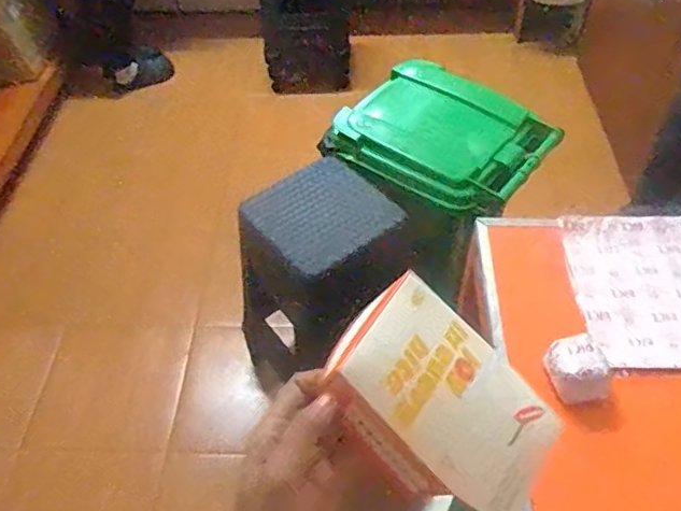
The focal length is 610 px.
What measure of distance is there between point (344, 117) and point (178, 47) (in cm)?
146.8

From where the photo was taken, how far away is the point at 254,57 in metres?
2.69

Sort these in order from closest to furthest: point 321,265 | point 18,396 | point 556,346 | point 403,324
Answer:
point 403,324 < point 556,346 < point 321,265 < point 18,396

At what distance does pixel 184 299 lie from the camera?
1.88 m

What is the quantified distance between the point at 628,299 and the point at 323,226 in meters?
0.64

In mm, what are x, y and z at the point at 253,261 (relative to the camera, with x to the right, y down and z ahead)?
(-191, 14, 1341)

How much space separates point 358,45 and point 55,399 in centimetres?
179.6

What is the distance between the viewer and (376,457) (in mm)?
384

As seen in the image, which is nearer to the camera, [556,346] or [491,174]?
[556,346]

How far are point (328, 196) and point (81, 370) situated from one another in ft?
3.15

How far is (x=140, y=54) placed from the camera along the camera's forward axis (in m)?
2.52

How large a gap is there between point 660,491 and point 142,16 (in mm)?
2534

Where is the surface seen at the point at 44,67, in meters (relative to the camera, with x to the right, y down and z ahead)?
(-1.050, -0.668, 2.168)

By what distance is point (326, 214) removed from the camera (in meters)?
1.32

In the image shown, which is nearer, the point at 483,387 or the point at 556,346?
the point at 483,387

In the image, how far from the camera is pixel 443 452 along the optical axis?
388 millimetres

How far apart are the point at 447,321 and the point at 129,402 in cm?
151.0

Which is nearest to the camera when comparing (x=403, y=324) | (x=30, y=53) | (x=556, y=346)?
(x=403, y=324)

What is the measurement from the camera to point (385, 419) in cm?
37.8

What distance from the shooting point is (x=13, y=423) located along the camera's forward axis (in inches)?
63.67

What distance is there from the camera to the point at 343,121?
1.48m

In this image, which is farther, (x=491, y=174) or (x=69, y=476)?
(x=69, y=476)

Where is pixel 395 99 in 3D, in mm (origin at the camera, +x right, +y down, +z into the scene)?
(135, -384, 1508)
